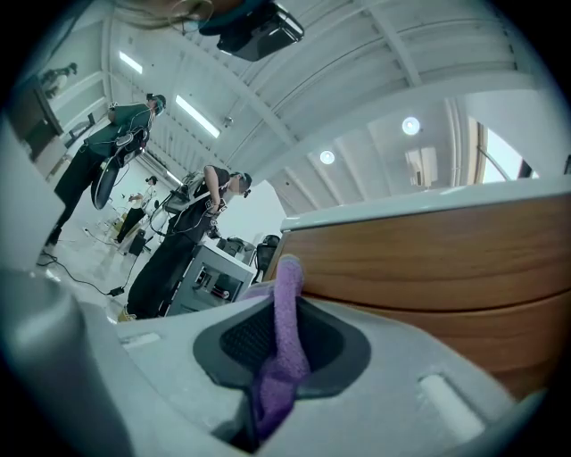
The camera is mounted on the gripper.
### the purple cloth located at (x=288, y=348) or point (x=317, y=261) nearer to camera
The closer one is the purple cloth located at (x=288, y=348).

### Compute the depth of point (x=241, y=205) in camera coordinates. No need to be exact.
The camera is 3.3m from point (x=241, y=205).

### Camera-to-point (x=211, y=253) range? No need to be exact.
It's 0.7m away.

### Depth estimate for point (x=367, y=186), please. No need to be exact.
That's 5.3m.

